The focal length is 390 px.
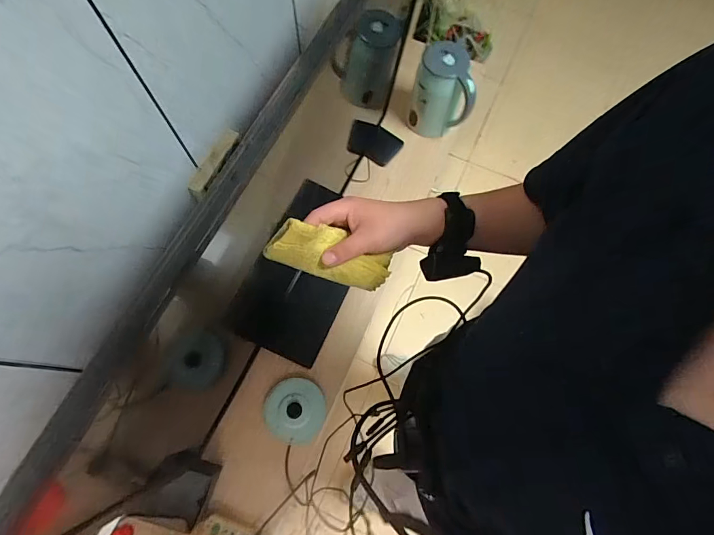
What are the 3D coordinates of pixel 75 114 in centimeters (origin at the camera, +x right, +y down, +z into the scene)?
(-34.3, -18.7, 47.1)

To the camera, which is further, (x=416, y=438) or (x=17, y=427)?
(x=17, y=427)

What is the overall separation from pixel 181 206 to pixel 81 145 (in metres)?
0.241

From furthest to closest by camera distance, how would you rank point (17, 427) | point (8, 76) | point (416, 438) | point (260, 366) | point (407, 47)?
point (407, 47) > point (260, 366) > point (17, 427) > point (416, 438) > point (8, 76)

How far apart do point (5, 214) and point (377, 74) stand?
1070 mm

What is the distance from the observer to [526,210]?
45.4 centimetres

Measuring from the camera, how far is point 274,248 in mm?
378

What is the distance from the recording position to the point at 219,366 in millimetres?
1015

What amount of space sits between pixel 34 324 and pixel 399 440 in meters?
0.538

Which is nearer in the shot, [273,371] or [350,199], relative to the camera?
[350,199]

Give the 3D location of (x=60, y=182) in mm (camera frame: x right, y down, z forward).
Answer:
(-374, -108, 487)

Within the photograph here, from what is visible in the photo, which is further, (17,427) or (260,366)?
(260,366)

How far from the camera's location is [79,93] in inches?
18.27

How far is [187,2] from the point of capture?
0.575 m

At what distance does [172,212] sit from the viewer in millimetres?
716

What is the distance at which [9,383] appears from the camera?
0.540m

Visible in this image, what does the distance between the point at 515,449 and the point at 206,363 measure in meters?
0.783

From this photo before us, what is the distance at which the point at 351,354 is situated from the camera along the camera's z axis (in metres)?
1.044

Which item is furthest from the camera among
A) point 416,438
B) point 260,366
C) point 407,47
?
point 407,47

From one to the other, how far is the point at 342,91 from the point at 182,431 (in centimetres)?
110.0

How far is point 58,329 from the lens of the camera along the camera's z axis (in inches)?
23.39

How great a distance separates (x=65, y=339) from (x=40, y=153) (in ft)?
1.023

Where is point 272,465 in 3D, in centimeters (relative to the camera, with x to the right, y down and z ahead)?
(-21.1, 49.1, 95.9)
